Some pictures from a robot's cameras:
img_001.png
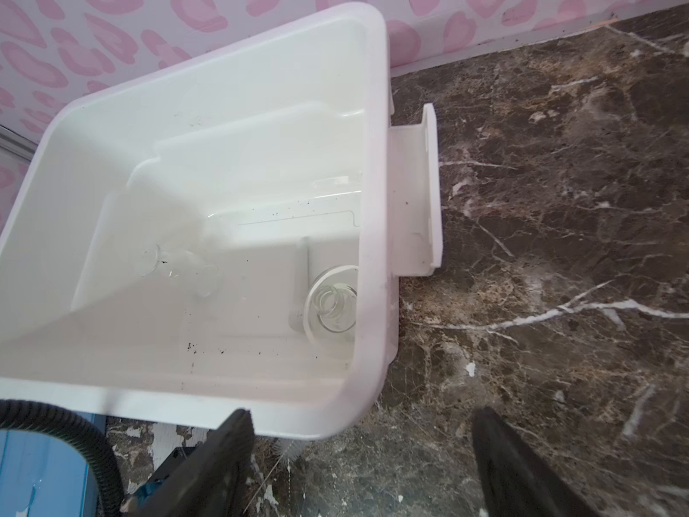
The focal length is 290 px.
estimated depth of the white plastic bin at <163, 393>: 14.8 centimetres
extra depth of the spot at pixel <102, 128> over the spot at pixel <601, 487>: 8.6 centimetres
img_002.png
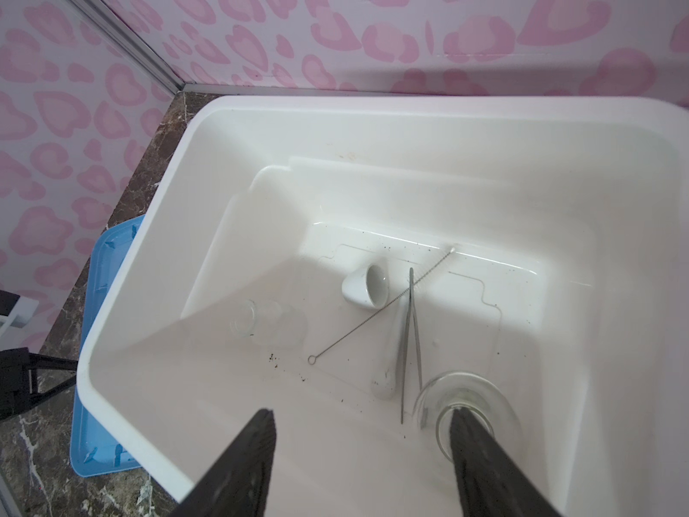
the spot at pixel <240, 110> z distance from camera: 23.4 centimetres
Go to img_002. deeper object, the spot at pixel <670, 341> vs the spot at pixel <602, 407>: the spot at pixel <602, 407>
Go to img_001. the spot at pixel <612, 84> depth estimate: 27.9 centimetres
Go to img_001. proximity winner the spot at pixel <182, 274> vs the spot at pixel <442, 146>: the spot at pixel <442, 146>
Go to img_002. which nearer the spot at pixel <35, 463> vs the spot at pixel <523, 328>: the spot at pixel <523, 328>
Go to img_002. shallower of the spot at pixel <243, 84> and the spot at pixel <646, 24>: the spot at pixel <646, 24>
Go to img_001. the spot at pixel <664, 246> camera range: 22.6 centimetres
